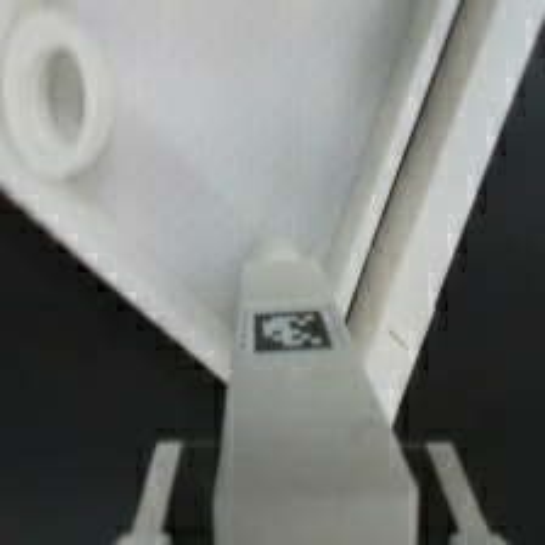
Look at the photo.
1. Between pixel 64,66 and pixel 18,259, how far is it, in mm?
~54 mm
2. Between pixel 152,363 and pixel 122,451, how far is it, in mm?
~30 mm
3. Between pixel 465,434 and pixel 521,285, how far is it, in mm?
~56 mm
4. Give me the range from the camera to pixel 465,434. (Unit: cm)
Approximately 22.0 cm.
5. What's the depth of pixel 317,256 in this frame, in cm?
Around 19.4 cm.
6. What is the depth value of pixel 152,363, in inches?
About 7.5 in from the camera.
